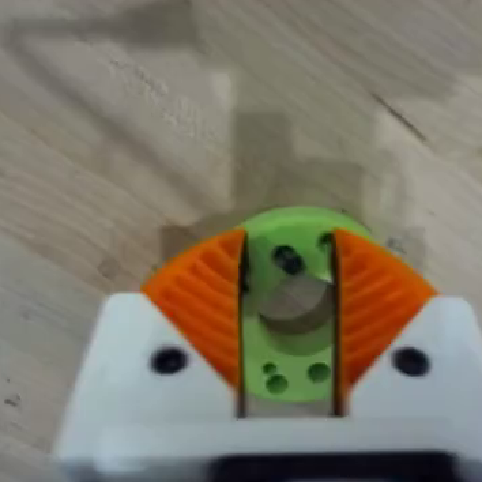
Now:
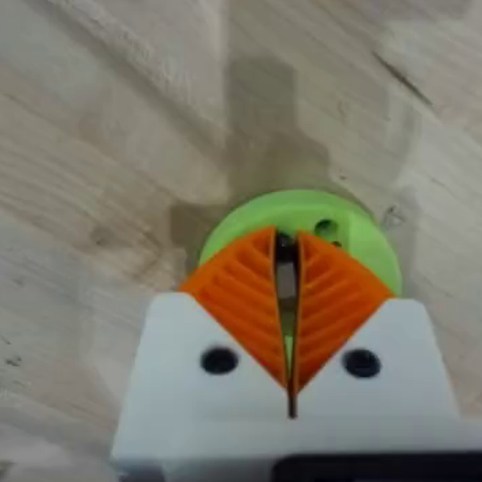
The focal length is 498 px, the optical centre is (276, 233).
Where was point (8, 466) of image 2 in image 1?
out of view
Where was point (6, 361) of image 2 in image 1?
[4, 401]
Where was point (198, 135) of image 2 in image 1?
[206, 168]
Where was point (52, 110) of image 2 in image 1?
[69, 145]
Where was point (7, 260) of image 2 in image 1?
[15, 292]
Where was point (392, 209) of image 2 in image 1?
[392, 241]
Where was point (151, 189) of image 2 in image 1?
[160, 221]
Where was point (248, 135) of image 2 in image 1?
[254, 169]
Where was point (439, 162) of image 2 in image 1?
[436, 196]
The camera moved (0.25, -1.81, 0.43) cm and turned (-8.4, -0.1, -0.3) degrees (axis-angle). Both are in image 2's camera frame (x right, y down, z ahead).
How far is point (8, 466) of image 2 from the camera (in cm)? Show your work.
Match in image 1: out of view, so can't triangulate
Estimated depth ≈ 26.9 cm
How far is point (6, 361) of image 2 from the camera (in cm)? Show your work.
Match in image 1: (4, 401)
Lens distortion: small
Corrected for the turn = (4, 401) rotated by (8.4, 0.1, 0.3) degrees = (14, 322)
Shift in y = 322 - 361 = -39 px
Pixels from centre = 322 - 233 = 89 px
Depth = (focal length * move down - pixels from centre * move ahead) / shift = (498 * (-1.81) - 89 * 0.43) / (-39) = (-901.38 - 38.27) / (-39) = -939.65 / (-39) = 24.1 cm
